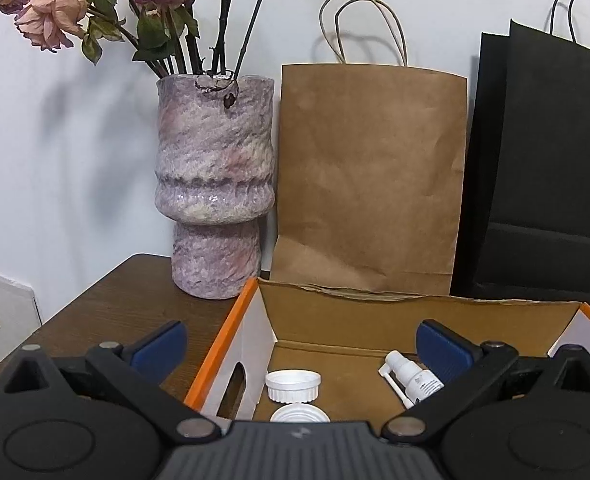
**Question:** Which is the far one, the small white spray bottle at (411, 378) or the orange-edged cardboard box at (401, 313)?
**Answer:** The orange-edged cardboard box sits farther back.

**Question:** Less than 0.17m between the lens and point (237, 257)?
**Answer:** no

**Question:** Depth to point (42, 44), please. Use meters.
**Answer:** Approximately 0.229m.

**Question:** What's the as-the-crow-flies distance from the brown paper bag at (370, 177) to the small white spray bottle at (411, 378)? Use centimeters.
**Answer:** About 20.6cm.

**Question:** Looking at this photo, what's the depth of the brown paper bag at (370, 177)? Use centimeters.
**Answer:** 36.9cm or so.

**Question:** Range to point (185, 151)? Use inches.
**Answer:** 13.0in from the camera.

